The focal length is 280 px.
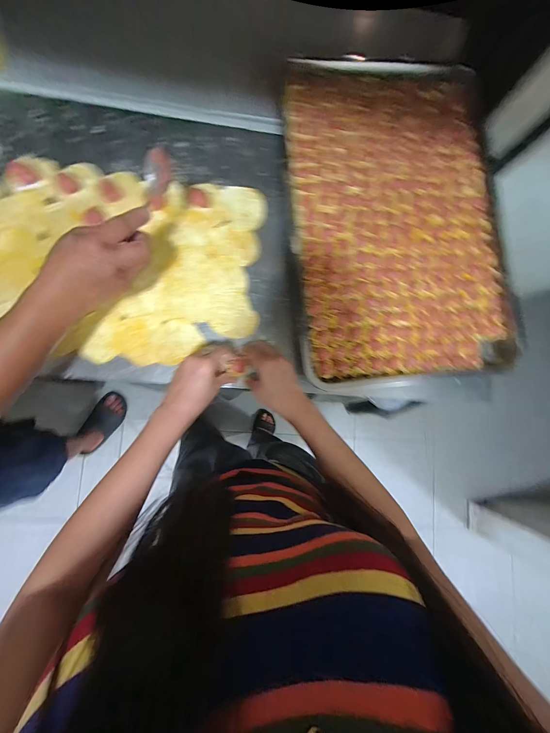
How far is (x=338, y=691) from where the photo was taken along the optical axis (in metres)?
0.145

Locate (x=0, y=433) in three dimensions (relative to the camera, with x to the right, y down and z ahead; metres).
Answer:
(-0.584, 0.143, 0.593)

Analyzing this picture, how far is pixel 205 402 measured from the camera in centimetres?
38.9

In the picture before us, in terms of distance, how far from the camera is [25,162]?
46.2 centimetres

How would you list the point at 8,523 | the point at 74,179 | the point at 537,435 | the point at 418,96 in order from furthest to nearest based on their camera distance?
the point at 537,435
the point at 8,523
the point at 418,96
the point at 74,179

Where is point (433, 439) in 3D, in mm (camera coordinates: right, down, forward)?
(738, 340, 1299)

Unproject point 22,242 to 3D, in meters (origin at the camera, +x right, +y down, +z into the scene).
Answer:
(-0.412, -0.202, 0.454)

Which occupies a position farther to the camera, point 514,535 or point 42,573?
point 514,535

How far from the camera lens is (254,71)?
0.486 meters

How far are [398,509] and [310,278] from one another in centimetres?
36.4

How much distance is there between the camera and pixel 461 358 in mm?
488

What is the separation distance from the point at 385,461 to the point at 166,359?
1284 millimetres

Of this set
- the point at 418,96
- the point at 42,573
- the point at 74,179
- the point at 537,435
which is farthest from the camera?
the point at 537,435

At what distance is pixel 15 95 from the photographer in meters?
0.448

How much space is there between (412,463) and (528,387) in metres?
0.705

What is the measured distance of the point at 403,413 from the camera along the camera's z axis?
1334mm

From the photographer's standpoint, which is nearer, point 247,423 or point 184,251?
point 184,251

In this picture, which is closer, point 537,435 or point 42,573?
point 42,573

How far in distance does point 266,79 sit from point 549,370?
168.9 centimetres

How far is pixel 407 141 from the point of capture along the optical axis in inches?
20.21

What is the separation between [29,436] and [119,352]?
46.0 centimetres

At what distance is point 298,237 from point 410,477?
1285 mm

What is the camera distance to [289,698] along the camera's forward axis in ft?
0.461
